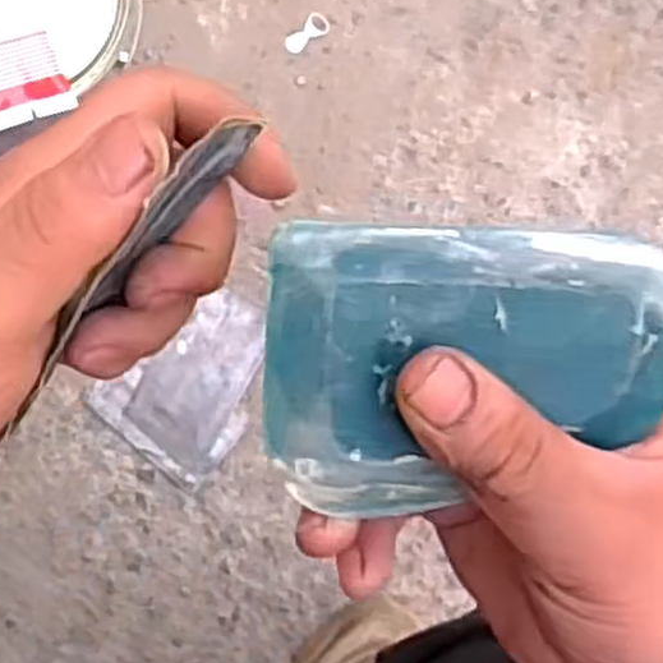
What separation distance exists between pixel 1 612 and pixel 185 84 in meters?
0.58

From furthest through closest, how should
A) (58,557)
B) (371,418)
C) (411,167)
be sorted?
(411,167) → (58,557) → (371,418)

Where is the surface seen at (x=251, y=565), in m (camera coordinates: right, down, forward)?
(-0.064, 0.177, 0.756)

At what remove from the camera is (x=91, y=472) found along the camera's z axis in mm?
725

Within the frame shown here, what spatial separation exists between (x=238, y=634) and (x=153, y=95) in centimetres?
58.9

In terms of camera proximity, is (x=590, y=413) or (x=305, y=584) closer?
(x=590, y=413)

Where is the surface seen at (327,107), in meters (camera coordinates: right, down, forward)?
(-0.003, -0.184, 0.784)

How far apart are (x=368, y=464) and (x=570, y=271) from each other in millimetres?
66

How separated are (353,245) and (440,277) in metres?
0.02

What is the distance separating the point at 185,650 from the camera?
74.3cm

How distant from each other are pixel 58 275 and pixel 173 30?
0.59m

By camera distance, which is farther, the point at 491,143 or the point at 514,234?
the point at 491,143

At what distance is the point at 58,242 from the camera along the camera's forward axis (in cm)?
19.3

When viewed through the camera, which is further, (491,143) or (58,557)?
(491,143)

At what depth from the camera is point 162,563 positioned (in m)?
0.74

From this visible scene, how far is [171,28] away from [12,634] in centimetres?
47.9

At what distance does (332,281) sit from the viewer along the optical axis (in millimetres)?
222

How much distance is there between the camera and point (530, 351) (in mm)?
240

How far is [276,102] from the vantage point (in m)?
0.77

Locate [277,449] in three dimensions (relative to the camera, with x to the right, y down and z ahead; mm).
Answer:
(-13, 27, 227)

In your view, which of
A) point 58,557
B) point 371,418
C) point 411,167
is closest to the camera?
point 371,418

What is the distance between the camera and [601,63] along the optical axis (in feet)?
2.76

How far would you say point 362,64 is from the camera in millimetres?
787
